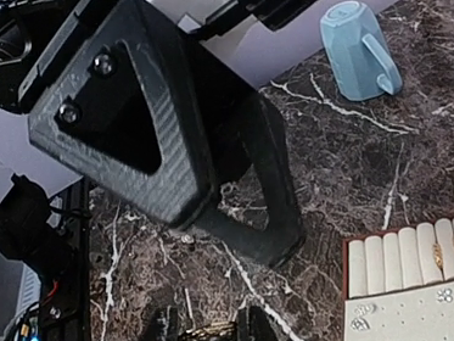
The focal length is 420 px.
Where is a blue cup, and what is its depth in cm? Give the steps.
Pixel: (366, 72)
Edges: (342, 2), (374, 97)
Size in the image = √((374 − 342)² + (97 − 2)²) = 100 px
Real size ≈ 12.5 cm
Distance = focal length × real size / size in the image = 420 × 12.5 / 100 = 52.5 cm
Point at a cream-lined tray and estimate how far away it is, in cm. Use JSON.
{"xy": [450, 319], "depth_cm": 22.9}
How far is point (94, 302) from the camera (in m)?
0.450
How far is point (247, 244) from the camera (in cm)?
14.2
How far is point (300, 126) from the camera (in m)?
0.536
